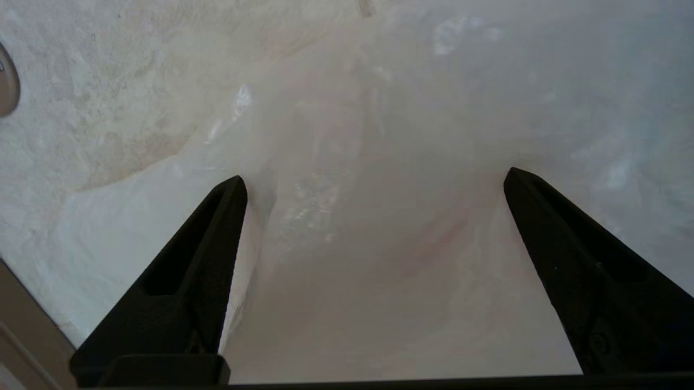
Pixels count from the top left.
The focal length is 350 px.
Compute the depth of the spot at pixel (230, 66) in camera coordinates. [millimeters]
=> 211 millimeters
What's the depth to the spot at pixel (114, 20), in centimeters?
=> 21.0 centimeters
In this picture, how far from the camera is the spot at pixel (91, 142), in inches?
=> 9.6 inches
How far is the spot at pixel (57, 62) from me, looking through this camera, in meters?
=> 0.224 meters
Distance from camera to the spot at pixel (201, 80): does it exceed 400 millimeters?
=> Nope
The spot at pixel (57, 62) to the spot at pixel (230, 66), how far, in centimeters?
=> 11.3 centimeters
